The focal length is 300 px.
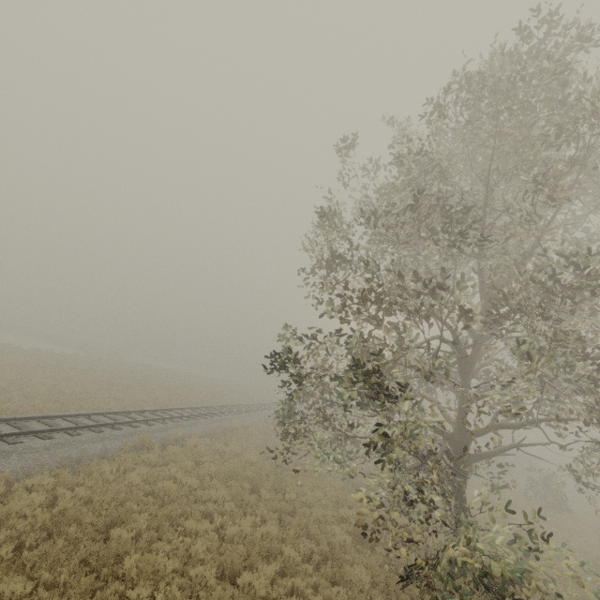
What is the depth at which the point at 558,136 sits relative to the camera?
6.93m

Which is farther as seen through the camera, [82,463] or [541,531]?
[541,531]

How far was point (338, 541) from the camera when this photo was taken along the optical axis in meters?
9.79

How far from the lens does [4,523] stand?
6.92 metres

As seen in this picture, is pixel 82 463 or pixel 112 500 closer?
pixel 112 500

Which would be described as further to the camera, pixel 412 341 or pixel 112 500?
pixel 112 500

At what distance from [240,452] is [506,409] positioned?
1472cm

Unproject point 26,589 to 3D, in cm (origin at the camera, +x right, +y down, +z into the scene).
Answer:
(-480, 508, 527)

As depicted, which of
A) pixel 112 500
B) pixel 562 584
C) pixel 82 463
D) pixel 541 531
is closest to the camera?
pixel 112 500

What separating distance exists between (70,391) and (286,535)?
17.4 m

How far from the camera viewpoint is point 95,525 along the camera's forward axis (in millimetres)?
7734

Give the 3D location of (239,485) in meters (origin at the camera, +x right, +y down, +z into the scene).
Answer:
(-2.51, 7.70, 12.47)

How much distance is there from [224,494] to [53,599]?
19.0ft

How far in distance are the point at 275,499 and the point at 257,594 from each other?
5.14 metres

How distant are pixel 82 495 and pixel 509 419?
44.7 ft

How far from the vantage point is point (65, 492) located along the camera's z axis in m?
8.46

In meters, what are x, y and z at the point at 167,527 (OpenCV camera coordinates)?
(-3.60, 6.17, 8.15)

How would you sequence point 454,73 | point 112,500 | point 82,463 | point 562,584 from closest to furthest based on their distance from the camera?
point 454,73 → point 112,500 → point 82,463 → point 562,584

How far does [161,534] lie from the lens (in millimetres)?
8039

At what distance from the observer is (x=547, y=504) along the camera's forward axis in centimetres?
2161

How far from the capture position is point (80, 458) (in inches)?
417

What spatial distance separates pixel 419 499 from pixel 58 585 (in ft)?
25.3

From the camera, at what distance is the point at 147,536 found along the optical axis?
25.8ft
